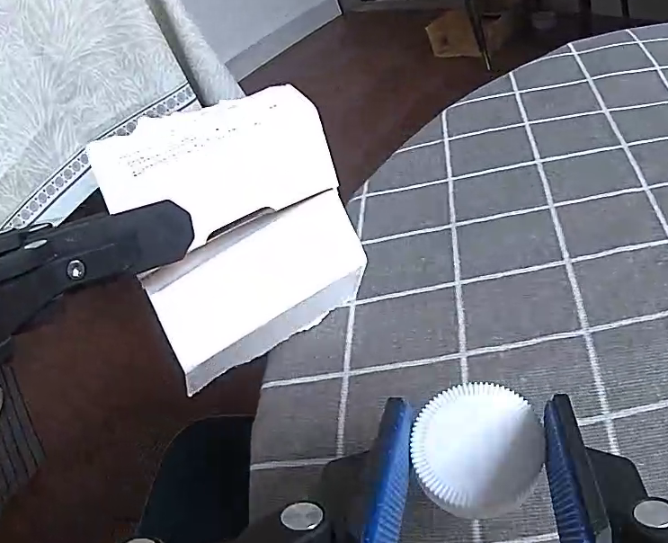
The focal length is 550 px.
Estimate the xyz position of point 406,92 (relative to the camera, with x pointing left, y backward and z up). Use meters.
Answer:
(-0.189, -1.485, 0.502)

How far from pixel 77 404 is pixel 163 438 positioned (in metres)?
0.299

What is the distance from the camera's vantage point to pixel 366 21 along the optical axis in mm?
2121

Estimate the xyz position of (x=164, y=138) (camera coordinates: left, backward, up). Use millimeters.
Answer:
(58, -174, 42)

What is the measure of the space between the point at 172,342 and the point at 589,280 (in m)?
0.140

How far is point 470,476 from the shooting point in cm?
10.9

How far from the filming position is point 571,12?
1522mm

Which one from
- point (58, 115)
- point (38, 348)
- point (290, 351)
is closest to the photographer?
point (290, 351)

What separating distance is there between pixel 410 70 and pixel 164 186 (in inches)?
61.16

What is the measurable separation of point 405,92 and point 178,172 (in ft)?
4.661

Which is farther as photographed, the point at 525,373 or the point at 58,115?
the point at 58,115

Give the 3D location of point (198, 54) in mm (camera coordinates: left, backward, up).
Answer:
(174, -616, 254)

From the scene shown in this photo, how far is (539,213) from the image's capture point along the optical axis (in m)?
0.205

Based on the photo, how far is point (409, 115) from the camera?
1378 mm

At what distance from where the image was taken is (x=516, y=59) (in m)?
1.408

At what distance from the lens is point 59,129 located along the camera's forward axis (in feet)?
1.860

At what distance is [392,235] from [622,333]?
4.07 inches

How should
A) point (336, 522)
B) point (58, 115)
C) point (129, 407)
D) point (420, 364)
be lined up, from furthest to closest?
point (129, 407) > point (58, 115) > point (420, 364) > point (336, 522)

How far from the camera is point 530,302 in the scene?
177mm

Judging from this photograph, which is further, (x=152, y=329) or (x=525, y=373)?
(x=152, y=329)

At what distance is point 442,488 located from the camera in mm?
110

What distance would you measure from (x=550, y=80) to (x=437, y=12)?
1902 mm

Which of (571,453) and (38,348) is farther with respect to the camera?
(38,348)
